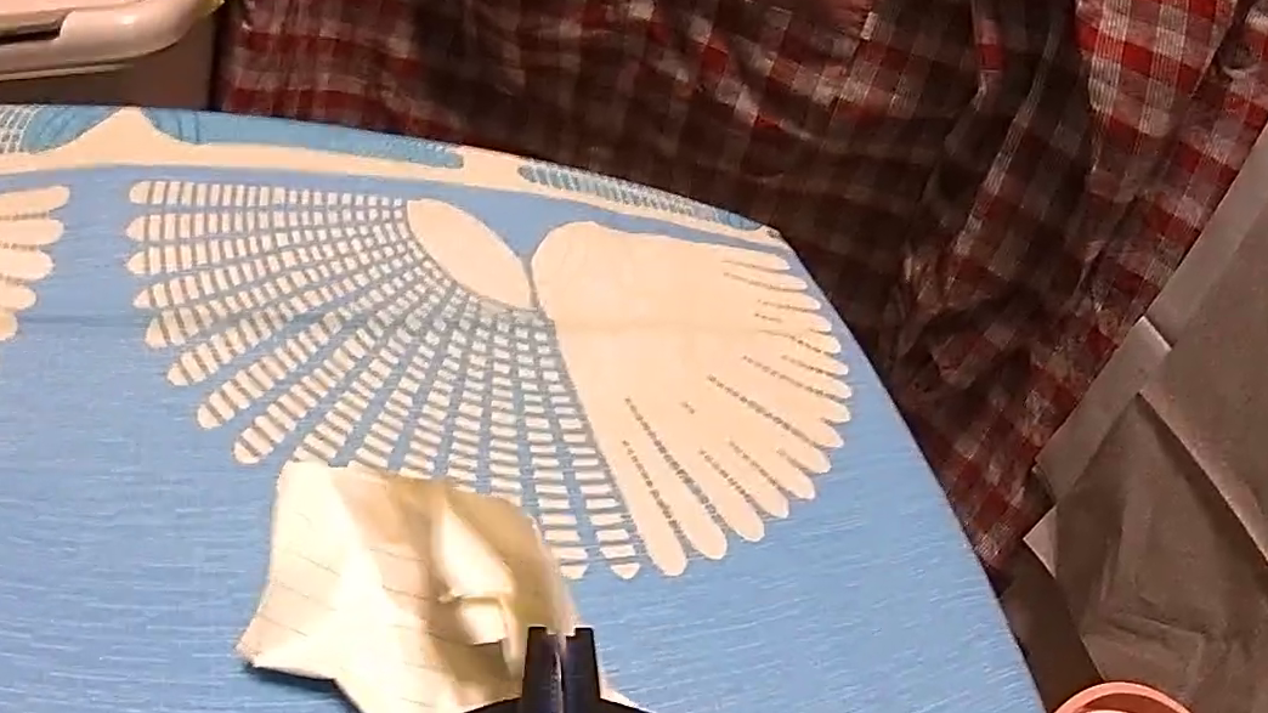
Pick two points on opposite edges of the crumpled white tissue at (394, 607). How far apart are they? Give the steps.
True size ≈ 5.1 cm
Edges: (344, 695), (463, 487)
Apparent size = √((463 - 344)² + (695 - 487)²) = 240 px
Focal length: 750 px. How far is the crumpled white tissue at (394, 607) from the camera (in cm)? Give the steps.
Distance from the camera = focal length × true size / apparent size = 750 × 5.1 / 240 = 15.9 cm
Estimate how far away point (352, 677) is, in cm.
14.9
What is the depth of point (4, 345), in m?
0.175
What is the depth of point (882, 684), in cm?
18.5
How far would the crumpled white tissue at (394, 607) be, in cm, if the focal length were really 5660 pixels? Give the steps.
Distance from the camera = focal length × true size / apparent size = 5660 × 5.1 / 240 = 120.3 cm
